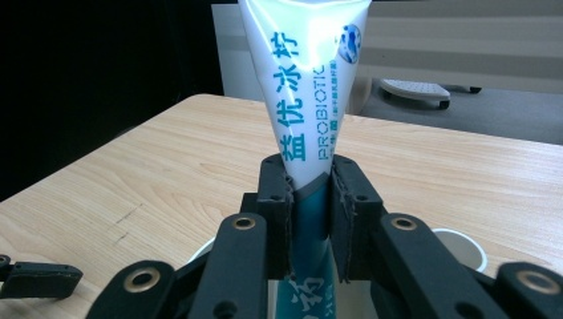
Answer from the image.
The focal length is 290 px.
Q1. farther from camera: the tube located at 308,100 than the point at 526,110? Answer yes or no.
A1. No

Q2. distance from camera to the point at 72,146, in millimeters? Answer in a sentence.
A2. The point at 72,146 is at a depth of 1259 mm.

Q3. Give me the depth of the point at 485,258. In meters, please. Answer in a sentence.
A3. The point at 485,258 has a depth from the camera of 0.160 m.

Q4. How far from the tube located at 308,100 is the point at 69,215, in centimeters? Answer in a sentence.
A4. Going straight from the point at 69,215 to the tube located at 308,100 covers 30.8 cm.

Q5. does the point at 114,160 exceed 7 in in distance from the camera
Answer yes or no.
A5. Yes

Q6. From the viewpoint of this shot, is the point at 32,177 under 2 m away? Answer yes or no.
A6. Yes

